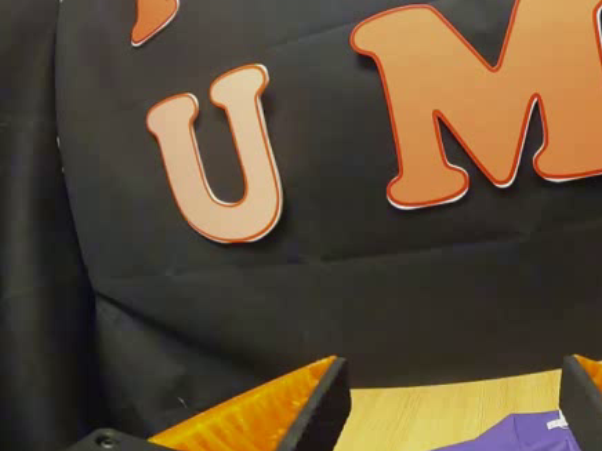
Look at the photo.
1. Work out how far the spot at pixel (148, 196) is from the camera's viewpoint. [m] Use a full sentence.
Seen from the camera, the spot at pixel (148, 196) lies at a depth of 0.38 metres.
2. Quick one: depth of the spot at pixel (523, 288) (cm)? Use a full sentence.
The spot at pixel (523, 288) appears at a camera distance of 24 centimetres.
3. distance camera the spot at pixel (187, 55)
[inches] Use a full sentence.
The camera sees the spot at pixel (187, 55) at a depth of 13 inches.
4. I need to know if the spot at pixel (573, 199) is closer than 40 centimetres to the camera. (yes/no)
yes
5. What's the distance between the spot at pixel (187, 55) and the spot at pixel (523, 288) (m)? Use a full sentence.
Going straight from the spot at pixel (187, 55) to the spot at pixel (523, 288) covers 0.31 metres.
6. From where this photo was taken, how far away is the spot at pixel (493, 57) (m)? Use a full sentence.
From where the picture was taken, the spot at pixel (493, 57) is about 0.20 metres away.
